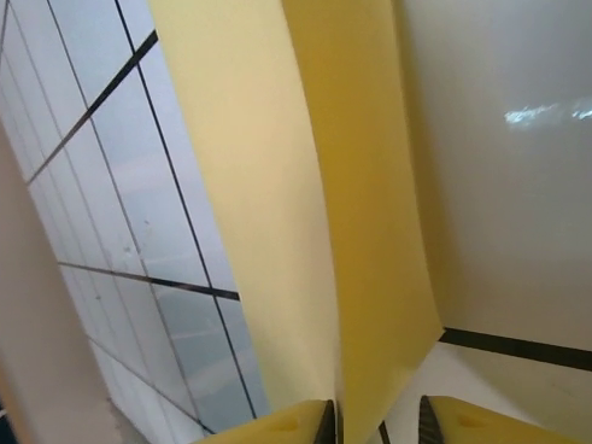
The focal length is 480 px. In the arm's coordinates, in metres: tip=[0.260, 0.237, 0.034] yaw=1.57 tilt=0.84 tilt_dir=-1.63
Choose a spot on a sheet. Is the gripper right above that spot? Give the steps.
Sheet: pixel (344, 229)
Going straight down, the gripper lands at: (455, 369)
Offset right in the image ~ -0.013 m
Offset up in the image ~ 0.036 m
Image right, in the arm's axes = (cos(yaw), sin(yaw)) = (cos(1.57), sin(1.57)) = (0.001, 1.000)
Image up, in the arm's axes = (-sin(yaw), cos(yaw)) = (-1.000, 0.001)
Move = offset right * image right + offset up * image up = -0.013 * (0.001, 1.000) + 0.036 * (-1.000, 0.001) = (-0.036, -0.013) m
New position = tip + move = (0.260, 0.237) + (-0.036, -0.013) = (0.224, 0.224) m
Distance to move = sqrt((-0.036)**2 + (-0.013)**2) = 0.038 m
Lined up (within 0.02 m)? 0.038 >= 0.02, so no
